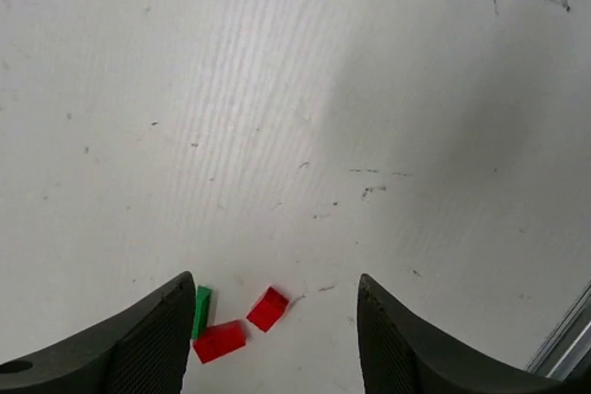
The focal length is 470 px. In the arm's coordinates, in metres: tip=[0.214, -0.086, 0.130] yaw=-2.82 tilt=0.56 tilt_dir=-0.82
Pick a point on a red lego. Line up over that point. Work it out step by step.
Red lego: at (268, 309)
Going straight down, the gripper lands at: (339, 183)
Error right in the picture ≈ -0.038 m
Error up in the picture ≈ -0.079 m
Picture right, in the arm's axes = (cos(yaw), sin(yaw)) = (cos(-2.82), sin(-2.82)) = (-0.949, -0.316)
Picture up, in the arm's axes = (-sin(yaw), cos(yaw)) = (0.316, -0.949)
Move = error right × picture right + error up × picture up = -0.038 × (-0.949, -0.316) + (-0.079) × (0.316, -0.949) = (0.011, 0.087) m
New position = tip + move = (0.214, -0.086) + (0.011, 0.087) = (0.225, 0.001) m
Length of the move = √(0.011² + 0.087²) = 0.088 m
Lined up before the move (within 0.02 m)? 0.088 ≥ 0.02, so no
